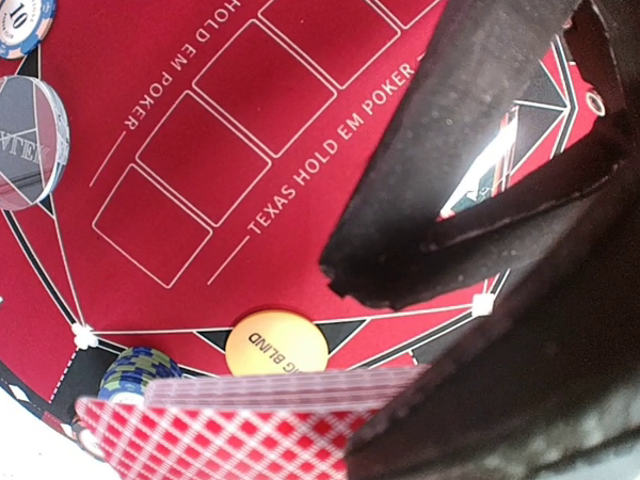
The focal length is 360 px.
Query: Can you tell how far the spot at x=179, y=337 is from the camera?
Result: 15.9 cm
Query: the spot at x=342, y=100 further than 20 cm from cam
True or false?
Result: false
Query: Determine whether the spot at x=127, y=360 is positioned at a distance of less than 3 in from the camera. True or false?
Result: false
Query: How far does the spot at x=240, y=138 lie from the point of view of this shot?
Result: 13.4 cm
